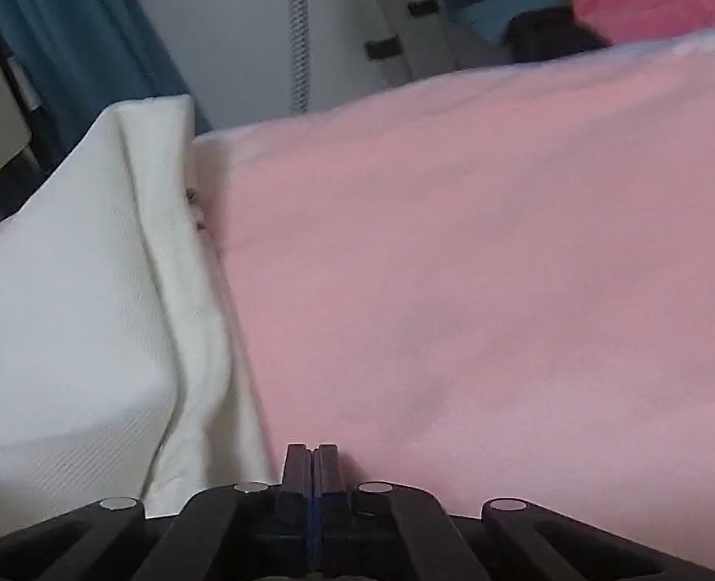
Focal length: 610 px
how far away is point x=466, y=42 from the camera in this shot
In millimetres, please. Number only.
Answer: 1050
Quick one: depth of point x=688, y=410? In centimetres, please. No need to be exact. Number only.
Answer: 15
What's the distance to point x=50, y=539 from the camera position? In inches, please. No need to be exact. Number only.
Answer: 3
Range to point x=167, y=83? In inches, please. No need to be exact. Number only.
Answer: 60
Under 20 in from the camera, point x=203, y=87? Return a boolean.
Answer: False
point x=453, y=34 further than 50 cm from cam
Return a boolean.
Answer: True
